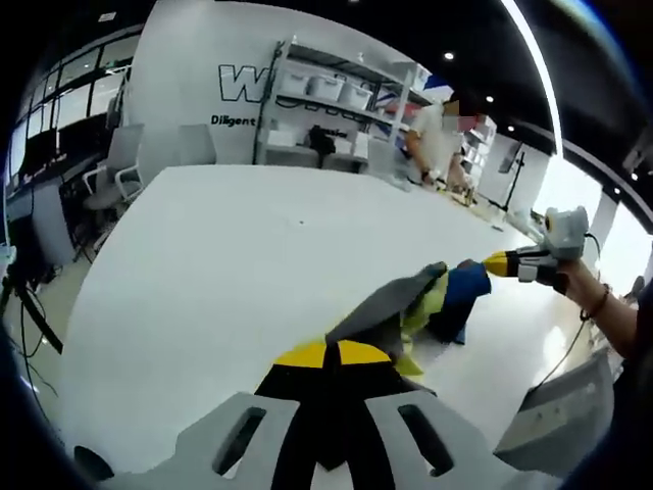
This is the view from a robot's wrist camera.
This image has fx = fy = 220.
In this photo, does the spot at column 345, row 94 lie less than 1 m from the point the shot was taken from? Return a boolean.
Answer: False
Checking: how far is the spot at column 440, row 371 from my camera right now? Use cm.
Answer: 23.6 cm from the camera.
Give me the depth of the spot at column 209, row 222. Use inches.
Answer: Maybe 16.9 in.
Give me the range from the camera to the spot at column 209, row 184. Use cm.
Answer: I'd estimate 62.5 cm.
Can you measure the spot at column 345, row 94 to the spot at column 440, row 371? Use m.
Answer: 2.419 m
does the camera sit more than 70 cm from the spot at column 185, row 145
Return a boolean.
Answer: True
